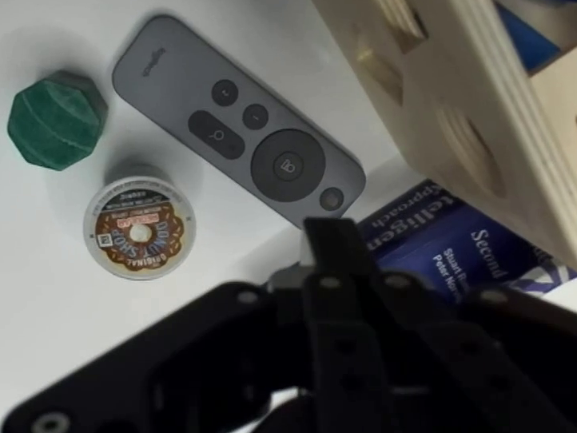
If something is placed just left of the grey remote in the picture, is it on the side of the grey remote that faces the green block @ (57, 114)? Yes
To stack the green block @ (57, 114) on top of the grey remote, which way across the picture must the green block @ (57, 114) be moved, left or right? Right
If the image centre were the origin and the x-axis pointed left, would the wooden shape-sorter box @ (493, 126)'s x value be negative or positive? Negative
